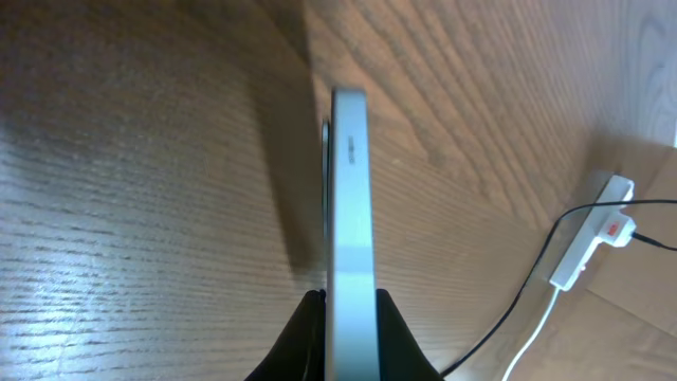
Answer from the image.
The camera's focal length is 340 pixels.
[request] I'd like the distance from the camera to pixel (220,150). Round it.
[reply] Approximately 5 inches
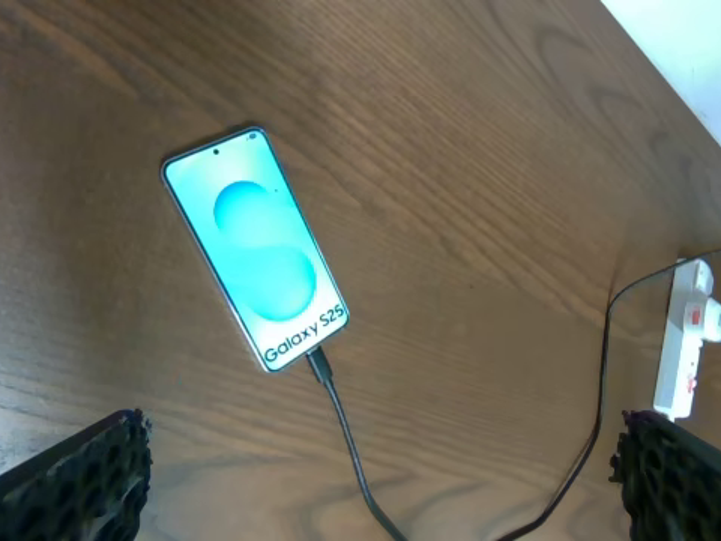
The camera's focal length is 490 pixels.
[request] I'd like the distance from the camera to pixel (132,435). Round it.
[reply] Approximately 3 inches
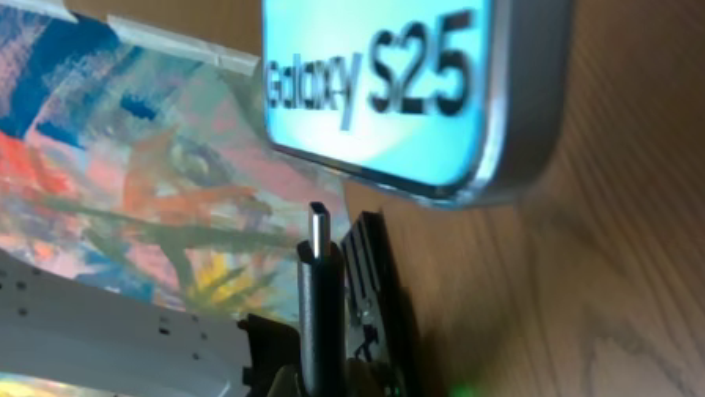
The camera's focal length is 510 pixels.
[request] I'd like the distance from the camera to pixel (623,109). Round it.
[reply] Approximately 13 inches
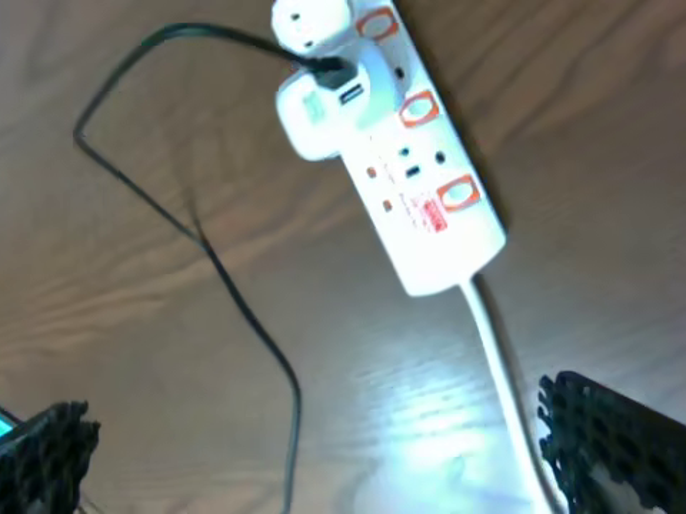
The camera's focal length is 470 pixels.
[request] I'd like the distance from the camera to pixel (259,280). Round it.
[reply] Approximately 14 inches
